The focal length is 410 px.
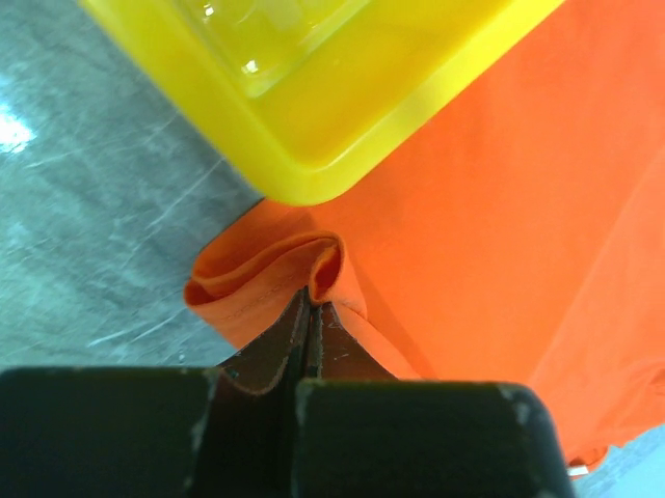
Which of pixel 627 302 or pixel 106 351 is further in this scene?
pixel 627 302

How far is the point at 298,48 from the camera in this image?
0.459ft

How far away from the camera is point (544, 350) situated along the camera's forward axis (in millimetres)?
341

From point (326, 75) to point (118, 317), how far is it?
0.126m

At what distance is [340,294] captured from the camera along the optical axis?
0.477 feet

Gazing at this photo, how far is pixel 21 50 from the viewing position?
4.49 inches

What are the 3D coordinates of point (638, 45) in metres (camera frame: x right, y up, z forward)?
(0.162, 0.109, 0.213)

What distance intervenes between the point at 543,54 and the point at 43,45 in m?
0.201

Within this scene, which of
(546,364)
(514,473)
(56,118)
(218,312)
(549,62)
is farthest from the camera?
(546,364)

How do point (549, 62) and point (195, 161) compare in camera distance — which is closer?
point (195, 161)

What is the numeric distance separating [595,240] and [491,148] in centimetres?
14.4

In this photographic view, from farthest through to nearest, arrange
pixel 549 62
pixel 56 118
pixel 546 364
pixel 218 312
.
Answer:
1. pixel 546 364
2. pixel 549 62
3. pixel 218 312
4. pixel 56 118

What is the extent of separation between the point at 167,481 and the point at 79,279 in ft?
0.487

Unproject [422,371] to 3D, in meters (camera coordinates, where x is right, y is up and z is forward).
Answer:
(0.063, -0.083, 0.278)

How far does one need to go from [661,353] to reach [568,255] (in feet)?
1.027

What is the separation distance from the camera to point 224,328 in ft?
0.586

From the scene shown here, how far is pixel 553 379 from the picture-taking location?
1.242 ft

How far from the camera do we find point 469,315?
0.269 m

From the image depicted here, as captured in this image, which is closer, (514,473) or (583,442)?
(514,473)

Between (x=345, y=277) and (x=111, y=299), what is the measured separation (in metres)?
0.094

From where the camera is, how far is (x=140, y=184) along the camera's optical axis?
14.5 centimetres

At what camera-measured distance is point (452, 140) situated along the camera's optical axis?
0.192m

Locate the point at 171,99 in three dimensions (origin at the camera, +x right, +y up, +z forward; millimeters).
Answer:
(-32, 31, 81)
